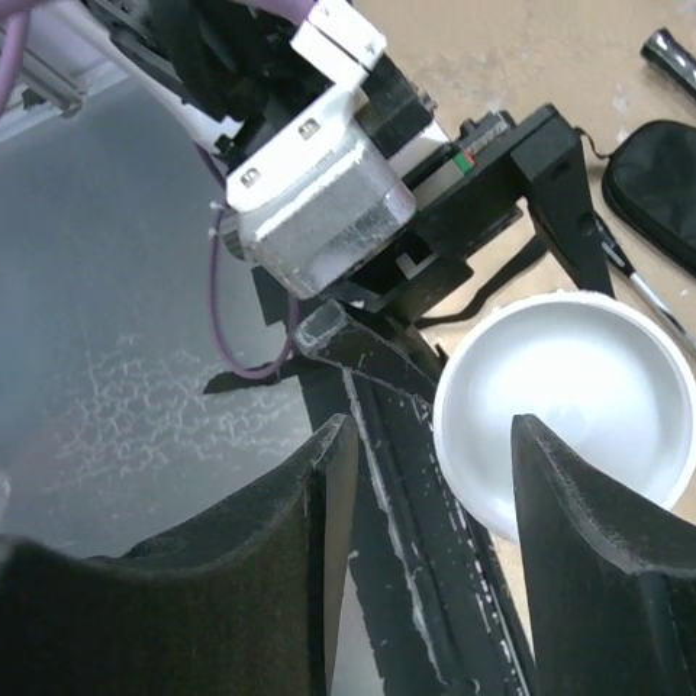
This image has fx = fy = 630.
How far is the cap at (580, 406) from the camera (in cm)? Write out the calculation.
Actual size ~ 6.7 cm
Edge pixels: (433, 440), (695, 381)
Size in the image = sqrt((695 - 433)**2 + (440 - 381)**2) = 269 px
Depth = focal length * actual size / size in the image = 630 * 6.7 / 269 = 15.7 cm
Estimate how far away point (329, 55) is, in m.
0.149
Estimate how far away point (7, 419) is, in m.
0.682
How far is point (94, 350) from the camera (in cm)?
67.1
